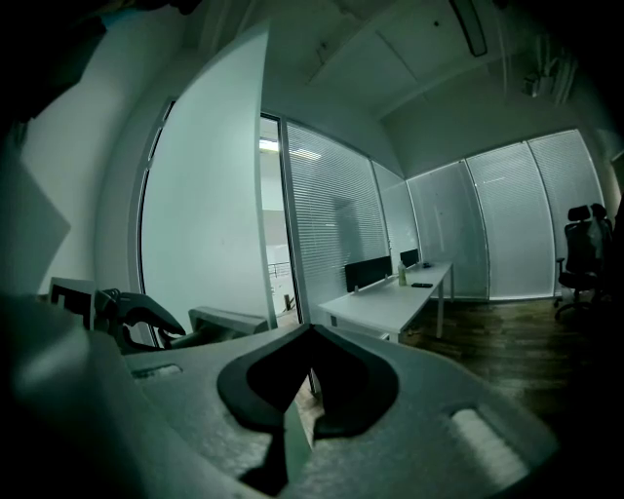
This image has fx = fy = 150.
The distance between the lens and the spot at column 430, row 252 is 2095 mm.
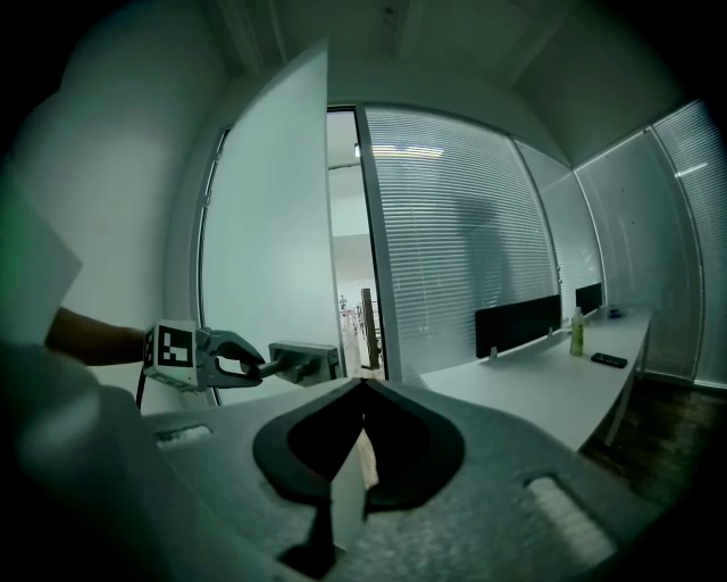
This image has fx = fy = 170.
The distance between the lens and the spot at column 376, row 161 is 729 mm.
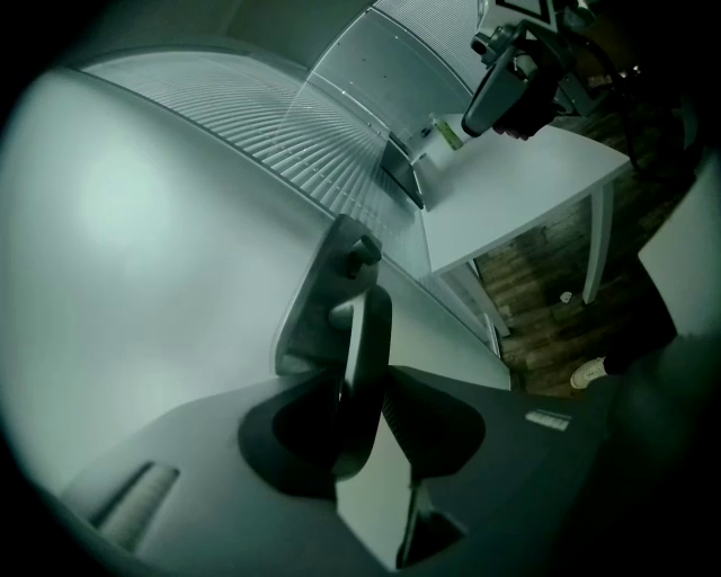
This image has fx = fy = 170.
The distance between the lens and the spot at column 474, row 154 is 492 mm.
